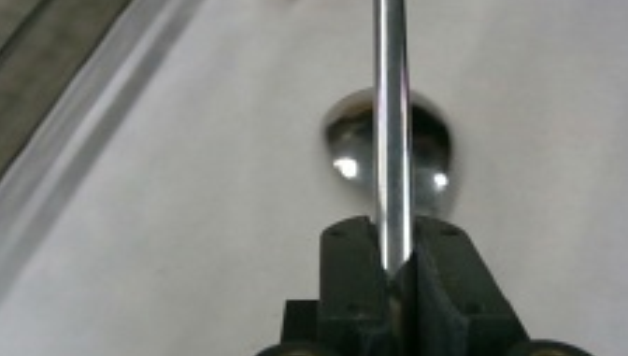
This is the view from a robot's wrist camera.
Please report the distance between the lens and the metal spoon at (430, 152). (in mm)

182

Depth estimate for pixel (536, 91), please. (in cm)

19.6

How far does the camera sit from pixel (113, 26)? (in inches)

8.9

